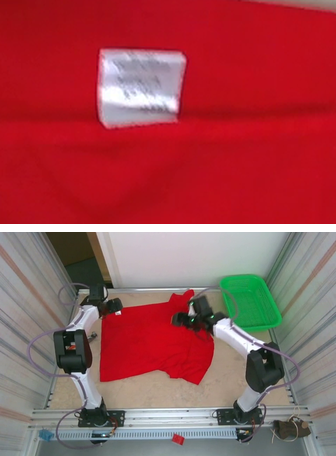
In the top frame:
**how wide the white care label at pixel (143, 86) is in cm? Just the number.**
3.3

